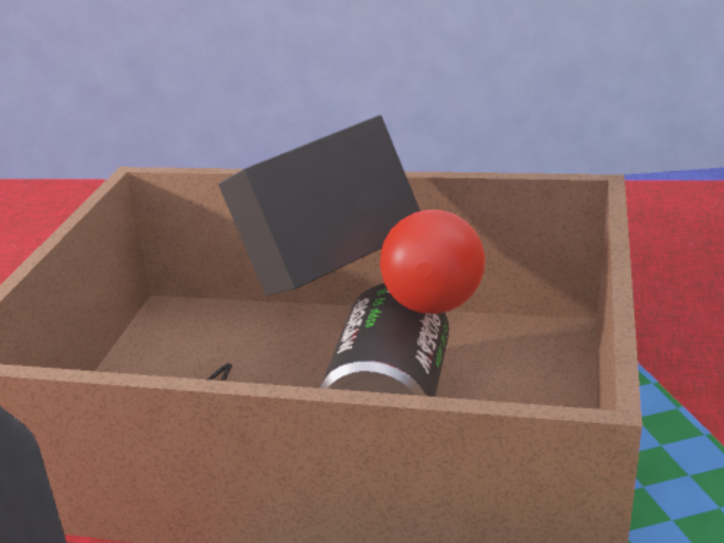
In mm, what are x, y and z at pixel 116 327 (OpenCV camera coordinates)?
(-201, 46, 782)

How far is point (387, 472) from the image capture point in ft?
1.688

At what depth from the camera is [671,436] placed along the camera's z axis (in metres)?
0.648

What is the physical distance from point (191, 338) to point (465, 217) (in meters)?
0.239

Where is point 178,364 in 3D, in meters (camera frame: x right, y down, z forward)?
(-0.143, 0.072, 0.749)

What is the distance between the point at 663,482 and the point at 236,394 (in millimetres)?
280

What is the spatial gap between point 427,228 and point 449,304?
0.172ft

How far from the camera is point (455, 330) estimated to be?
770mm

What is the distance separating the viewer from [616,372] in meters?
0.509

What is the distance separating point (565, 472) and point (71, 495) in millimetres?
291

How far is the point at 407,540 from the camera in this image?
53.6 centimetres

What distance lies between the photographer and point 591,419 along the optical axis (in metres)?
0.476

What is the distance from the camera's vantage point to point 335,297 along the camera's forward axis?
0.812m

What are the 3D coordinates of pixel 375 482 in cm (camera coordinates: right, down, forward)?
(0.7, 11.4, 52.0)

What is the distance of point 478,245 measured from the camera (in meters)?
0.639

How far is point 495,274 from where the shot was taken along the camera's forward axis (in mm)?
773
